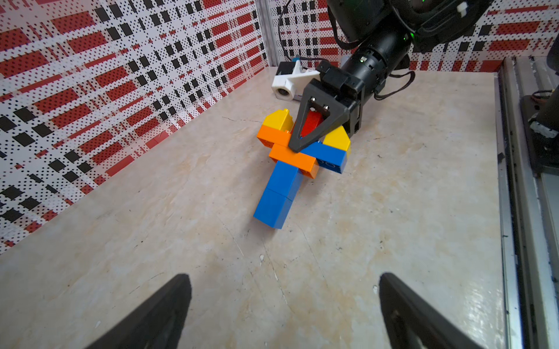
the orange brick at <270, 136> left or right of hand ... left
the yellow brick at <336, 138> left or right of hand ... right
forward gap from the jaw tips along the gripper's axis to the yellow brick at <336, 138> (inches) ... 6.8
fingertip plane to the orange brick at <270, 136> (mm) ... 204
